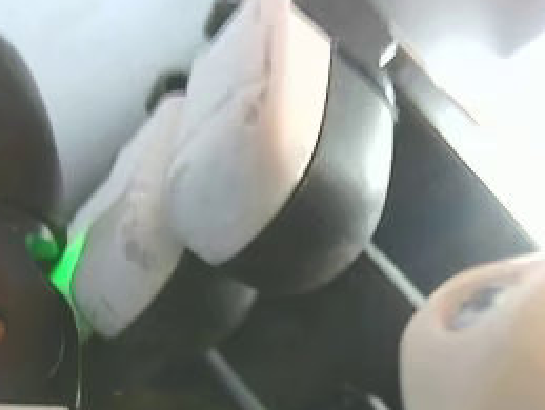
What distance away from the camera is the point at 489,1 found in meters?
0.436

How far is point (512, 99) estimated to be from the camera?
1.491ft

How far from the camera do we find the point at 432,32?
1.534ft

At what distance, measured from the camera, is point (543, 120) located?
1.472 feet
